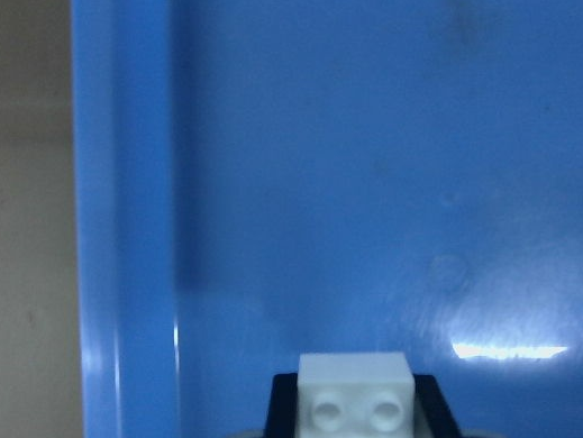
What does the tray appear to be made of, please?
It appears to be made of smooth, glossy plastic.
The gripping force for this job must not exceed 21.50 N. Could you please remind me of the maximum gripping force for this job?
The maximum gripping force is 21.50 N.
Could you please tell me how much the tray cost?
I'm sorry, but I can't tell its price from a photo.
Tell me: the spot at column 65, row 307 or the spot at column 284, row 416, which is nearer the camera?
The spot at column 284, row 416
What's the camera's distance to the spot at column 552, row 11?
18.9 cm
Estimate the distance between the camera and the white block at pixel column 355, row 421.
14.0 cm
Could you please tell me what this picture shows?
It shows a slightly blurry view of a blue tray with a raised edge on the left, and a white block-like piece with two round features between dark parts at the bottom.
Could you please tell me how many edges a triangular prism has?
Nine edges.
